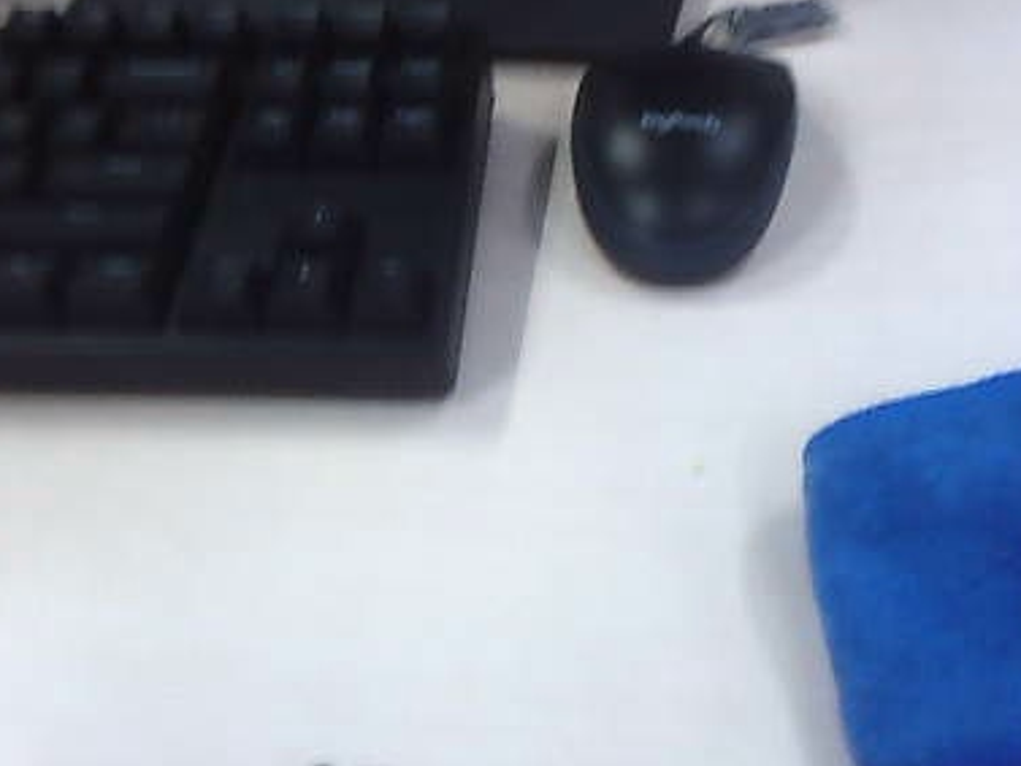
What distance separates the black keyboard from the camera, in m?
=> 0.316 m
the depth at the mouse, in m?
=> 0.324 m
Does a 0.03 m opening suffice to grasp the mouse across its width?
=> No
